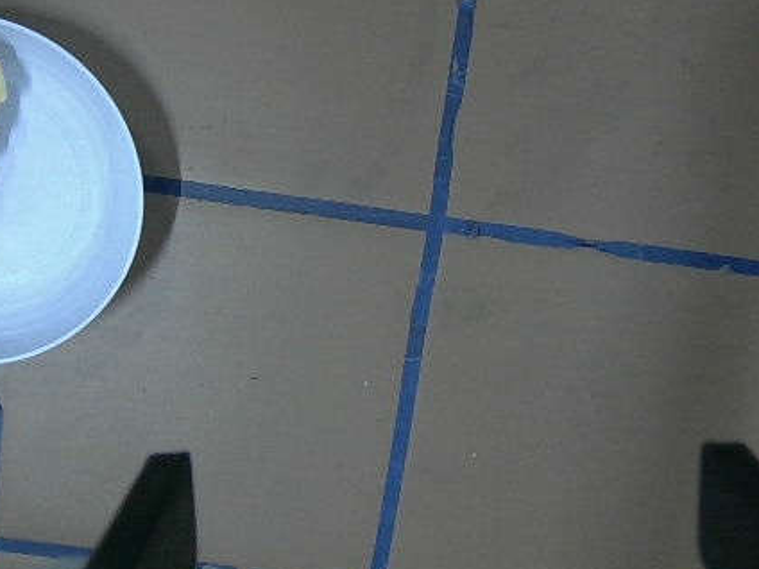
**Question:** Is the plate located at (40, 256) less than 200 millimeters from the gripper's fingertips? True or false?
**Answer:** false

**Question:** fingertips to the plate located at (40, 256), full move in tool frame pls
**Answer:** 215 millimeters left, 33 millimeters down, 333 millimeters forward

